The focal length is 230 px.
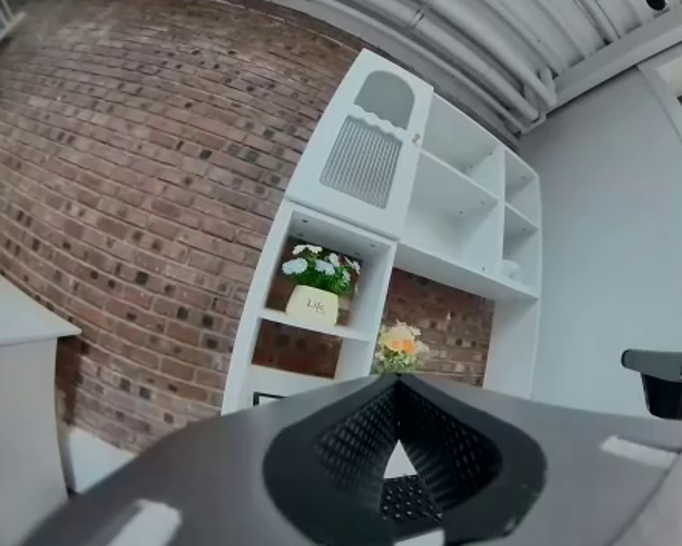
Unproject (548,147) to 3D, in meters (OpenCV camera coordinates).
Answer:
(1.356, -0.868, 1.035)

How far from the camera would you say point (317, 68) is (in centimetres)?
93.8

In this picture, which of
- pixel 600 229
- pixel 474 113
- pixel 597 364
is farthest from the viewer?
pixel 474 113

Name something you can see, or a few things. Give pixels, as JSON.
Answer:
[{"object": "keyboard", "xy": [401, 502]}]

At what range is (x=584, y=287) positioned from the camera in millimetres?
654

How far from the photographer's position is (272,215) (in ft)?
2.715

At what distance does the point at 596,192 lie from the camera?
69.6 cm

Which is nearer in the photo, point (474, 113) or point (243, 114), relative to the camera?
point (243, 114)

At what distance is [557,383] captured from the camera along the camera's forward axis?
22.99 inches

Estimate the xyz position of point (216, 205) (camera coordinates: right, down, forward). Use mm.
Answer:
(-440, -226, 784)

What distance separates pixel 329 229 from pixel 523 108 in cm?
156.0

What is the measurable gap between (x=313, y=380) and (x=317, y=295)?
1.007 feet

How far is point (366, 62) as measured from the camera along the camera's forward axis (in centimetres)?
62.1

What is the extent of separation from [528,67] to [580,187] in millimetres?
1044

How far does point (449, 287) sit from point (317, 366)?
0.670 meters

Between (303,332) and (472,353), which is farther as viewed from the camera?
(472,353)

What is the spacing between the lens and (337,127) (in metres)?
0.567

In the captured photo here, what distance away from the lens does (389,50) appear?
1074 mm
